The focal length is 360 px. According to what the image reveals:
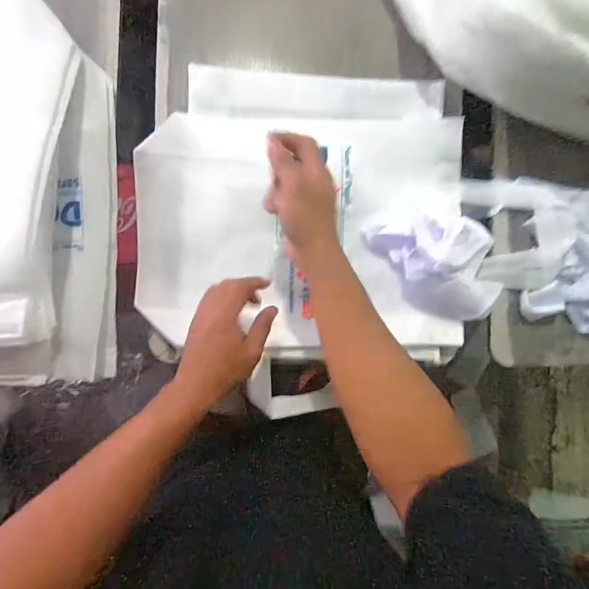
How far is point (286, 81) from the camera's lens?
474mm

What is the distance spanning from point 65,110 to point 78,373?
0.314 meters

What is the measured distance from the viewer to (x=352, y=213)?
0.463m

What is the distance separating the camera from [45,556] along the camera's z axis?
26.4cm

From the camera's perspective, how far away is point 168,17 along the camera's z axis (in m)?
0.467

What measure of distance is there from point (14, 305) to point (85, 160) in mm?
194

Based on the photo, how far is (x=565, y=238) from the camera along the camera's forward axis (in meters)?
0.465

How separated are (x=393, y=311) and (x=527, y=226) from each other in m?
0.214

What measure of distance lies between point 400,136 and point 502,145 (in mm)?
149

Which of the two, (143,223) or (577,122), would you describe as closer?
(143,223)

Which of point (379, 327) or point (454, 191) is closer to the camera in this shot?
point (379, 327)

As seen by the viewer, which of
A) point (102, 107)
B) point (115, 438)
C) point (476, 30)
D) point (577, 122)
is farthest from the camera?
point (577, 122)

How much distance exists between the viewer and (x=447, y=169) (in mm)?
466

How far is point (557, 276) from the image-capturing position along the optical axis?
47.6cm

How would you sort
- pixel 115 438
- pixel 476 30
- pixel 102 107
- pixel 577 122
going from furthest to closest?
pixel 577 122, pixel 102 107, pixel 476 30, pixel 115 438

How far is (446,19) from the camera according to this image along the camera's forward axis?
43.0 cm

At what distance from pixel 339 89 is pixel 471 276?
0.979ft

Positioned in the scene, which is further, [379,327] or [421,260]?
[421,260]

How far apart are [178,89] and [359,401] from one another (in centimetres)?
44.7

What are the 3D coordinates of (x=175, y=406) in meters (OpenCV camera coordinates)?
(-0.111, 0.103, 0.332)

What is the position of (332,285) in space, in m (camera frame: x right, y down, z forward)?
(0.034, -0.008, 0.326)

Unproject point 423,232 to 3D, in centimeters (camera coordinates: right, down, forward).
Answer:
(15.9, -7.6, 44.3)

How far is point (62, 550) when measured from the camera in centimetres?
27.2
